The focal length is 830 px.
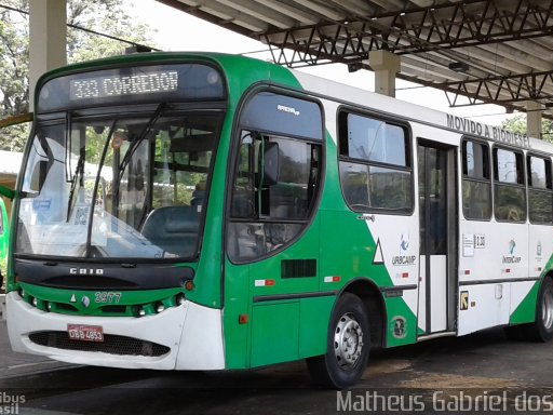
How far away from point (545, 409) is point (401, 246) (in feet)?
8.26

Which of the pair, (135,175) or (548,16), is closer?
(135,175)

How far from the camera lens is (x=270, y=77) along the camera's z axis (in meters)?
7.63

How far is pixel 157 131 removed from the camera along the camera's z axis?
7350mm

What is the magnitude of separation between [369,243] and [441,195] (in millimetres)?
2083

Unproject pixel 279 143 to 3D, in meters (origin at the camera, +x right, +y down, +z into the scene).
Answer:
(0.03, -0.59, 7.67)

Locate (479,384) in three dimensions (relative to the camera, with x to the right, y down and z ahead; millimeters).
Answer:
(2220, 1936, 9091)

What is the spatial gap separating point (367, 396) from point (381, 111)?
3.14 meters

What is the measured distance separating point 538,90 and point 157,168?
27010 millimetres

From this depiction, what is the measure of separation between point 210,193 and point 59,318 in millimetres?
1773

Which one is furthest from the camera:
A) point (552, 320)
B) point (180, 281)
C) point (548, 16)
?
point (548, 16)

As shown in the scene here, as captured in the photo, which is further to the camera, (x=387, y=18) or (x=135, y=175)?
(x=387, y=18)

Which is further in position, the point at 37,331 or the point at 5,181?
the point at 5,181

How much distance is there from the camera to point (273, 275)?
7498 mm

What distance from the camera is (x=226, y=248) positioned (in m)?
7.03

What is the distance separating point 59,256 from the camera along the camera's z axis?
24.5 feet

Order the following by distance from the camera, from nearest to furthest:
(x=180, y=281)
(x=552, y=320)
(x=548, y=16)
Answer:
(x=180, y=281), (x=552, y=320), (x=548, y=16)

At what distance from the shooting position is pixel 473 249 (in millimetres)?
10998

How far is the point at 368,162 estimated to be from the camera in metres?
9.00

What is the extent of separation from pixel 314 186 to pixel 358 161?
2.92 feet

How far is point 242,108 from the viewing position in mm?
7257

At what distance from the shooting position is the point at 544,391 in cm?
863

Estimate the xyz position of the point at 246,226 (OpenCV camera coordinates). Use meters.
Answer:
(-0.26, 0.16, 7.27)
